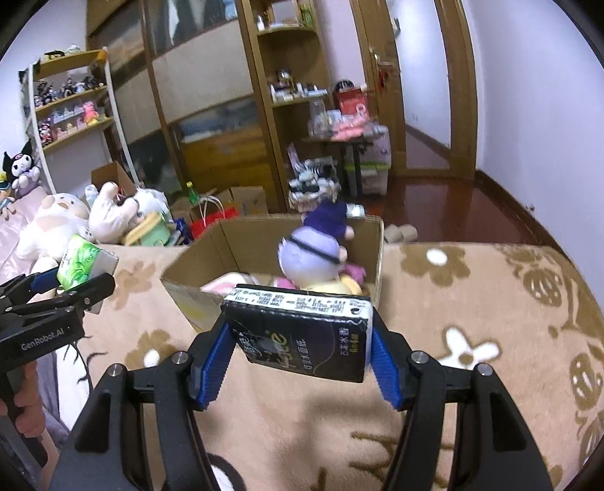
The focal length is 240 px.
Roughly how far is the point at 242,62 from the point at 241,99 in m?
0.22

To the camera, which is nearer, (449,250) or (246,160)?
(449,250)

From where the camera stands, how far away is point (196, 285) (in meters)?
0.31

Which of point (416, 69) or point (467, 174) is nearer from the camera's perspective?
point (416, 69)

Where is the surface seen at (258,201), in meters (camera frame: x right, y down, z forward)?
(-0.225, -0.231, 1.211)

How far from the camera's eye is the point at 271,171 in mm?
1308

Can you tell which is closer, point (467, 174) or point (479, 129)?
point (479, 129)

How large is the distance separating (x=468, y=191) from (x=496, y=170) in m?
0.32

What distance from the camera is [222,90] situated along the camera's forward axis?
3.443 feet

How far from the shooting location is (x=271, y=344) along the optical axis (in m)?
0.10

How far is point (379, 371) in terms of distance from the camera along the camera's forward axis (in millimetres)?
81

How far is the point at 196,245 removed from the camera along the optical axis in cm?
30.7

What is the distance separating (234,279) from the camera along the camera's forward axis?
0.28 m

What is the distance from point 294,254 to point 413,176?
183.4 centimetres

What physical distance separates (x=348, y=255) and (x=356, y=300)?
223 millimetres

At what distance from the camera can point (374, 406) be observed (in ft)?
0.62

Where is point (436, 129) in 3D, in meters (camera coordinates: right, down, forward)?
(1.062, -0.916, 1.492)
